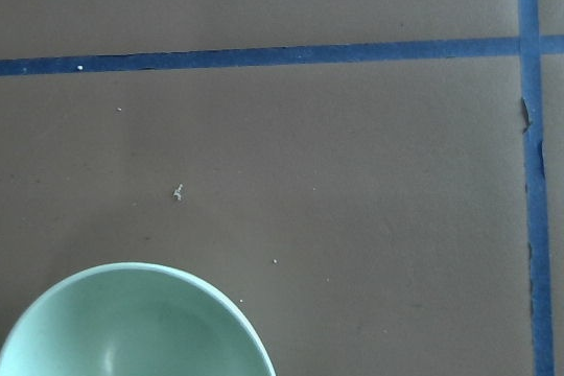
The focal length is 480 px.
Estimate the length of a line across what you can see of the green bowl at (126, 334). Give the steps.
Actual span ≈ 11.5 cm
Edges: (8, 335), (257, 335)
Span in pixels = 257 - 8 = 249 px
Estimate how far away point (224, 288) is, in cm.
26.9
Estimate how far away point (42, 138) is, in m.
0.28
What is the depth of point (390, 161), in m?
0.26
